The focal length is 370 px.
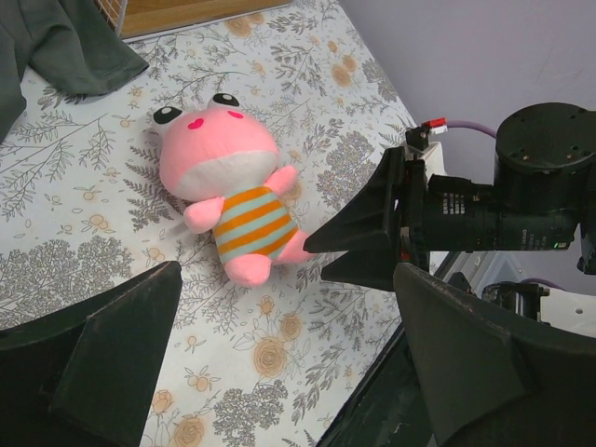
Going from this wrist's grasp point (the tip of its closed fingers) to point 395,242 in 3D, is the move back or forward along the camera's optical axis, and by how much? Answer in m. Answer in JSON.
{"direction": "forward", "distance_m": 0.161}

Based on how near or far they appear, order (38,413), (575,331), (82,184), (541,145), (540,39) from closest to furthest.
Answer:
1. (38,413)
2. (541,145)
3. (82,184)
4. (575,331)
5. (540,39)

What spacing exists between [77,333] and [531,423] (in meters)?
0.093

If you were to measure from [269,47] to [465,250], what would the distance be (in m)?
0.391

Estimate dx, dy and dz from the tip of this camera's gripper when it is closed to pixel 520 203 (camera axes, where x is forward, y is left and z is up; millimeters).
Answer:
(107, -164, 35)

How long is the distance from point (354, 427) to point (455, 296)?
1.276 ft

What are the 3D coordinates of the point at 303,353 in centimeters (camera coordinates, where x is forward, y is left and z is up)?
(41.7, -1.4, -14.5)

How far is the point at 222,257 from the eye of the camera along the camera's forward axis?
357mm

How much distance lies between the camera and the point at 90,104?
0.362m

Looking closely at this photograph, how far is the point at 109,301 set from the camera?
0.325 feet

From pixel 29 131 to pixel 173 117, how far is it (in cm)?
12.8

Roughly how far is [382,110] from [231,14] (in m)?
0.286

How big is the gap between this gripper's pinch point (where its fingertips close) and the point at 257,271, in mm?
201

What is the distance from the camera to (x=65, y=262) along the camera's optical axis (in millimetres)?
315

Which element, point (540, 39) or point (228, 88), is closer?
point (228, 88)

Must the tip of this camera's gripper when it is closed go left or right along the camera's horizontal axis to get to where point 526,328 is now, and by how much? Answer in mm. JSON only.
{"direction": "right", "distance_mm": 54}

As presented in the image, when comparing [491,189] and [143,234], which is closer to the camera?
[491,189]

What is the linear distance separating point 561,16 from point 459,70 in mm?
147

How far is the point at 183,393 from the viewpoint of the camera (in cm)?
33.8

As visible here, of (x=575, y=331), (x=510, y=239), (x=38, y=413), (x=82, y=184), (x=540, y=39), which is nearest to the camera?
(x=38, y=413)

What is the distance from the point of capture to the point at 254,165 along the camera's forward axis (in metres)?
0.348

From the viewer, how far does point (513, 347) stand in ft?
0.234

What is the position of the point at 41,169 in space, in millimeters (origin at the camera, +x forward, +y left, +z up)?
(325, 224, 52)

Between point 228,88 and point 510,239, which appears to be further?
point 228,88

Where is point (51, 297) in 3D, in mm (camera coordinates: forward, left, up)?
(303, 201, -59)

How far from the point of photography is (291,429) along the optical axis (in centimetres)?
38.5

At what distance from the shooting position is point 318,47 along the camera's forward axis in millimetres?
576
